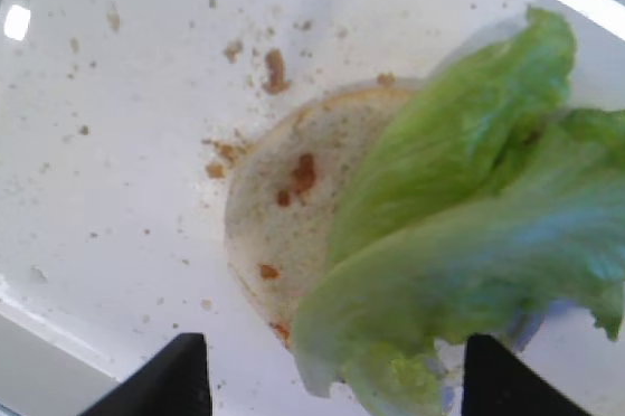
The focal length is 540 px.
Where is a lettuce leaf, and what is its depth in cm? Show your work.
Location: (437, 152)
Edge pixels: (409, 103), (484, 179)
Span in pixels = sqrt((484 - 409)^2 + (179 - 103)^2) = 107 px
Real span: about 2.4 cm
Distance = focal length * real span / span in pixels = 540 * 2.4 / 107 = 12.1 cm
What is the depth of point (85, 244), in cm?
17.5
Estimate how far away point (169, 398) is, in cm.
9.5
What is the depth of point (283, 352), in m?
0.18
